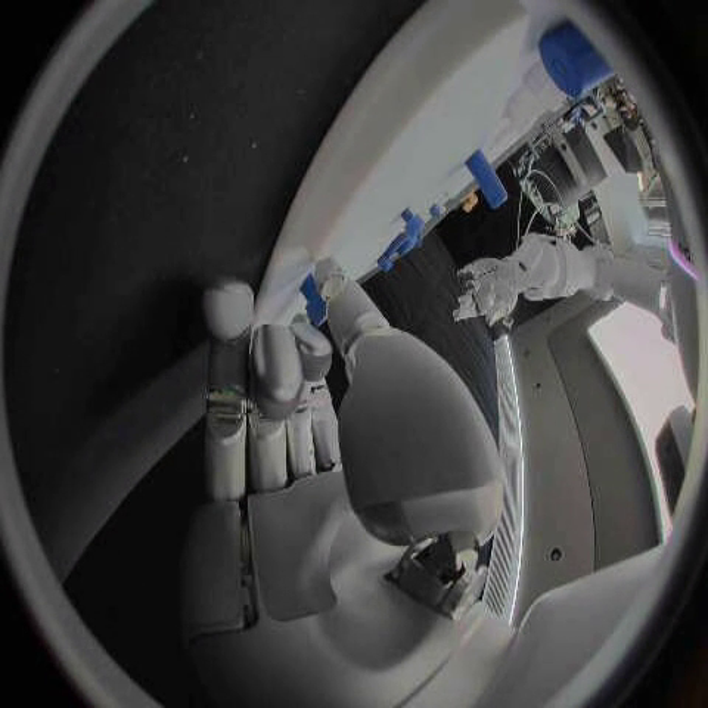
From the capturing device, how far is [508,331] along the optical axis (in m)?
2.285

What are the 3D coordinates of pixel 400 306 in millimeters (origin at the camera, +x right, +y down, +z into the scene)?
(308, -228, 1144)

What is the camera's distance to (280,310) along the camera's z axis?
142 millimetres

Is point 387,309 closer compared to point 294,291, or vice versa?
point 294,291

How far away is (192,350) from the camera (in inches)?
3.55

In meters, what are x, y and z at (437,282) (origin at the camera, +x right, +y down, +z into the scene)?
(0.842, -0.545, 1.733)

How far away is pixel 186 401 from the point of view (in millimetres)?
131

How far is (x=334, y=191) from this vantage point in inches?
2.38

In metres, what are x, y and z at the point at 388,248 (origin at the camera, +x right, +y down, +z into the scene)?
(0.058, -0.122, 0.268)

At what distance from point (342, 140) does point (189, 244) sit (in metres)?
0.054

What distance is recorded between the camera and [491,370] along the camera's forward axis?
6.792 feet

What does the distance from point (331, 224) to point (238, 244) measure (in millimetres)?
37

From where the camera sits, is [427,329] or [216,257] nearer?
[216,257]

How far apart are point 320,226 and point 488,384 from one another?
7.798 ft

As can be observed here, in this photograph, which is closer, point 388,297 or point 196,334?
point 196,334

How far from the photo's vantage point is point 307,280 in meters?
0.128

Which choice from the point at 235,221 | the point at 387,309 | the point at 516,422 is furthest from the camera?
the point at 516,422

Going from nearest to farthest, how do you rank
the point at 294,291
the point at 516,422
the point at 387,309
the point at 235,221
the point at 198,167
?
the point at 198,167 < the point at 235,221 < the point at 294,291 < the point at 387,309 < the point at 516,422

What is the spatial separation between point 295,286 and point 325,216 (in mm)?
65

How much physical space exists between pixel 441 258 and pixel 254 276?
2535mm

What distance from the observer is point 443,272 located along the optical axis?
1.975 metres

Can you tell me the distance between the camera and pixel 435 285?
1672 mm
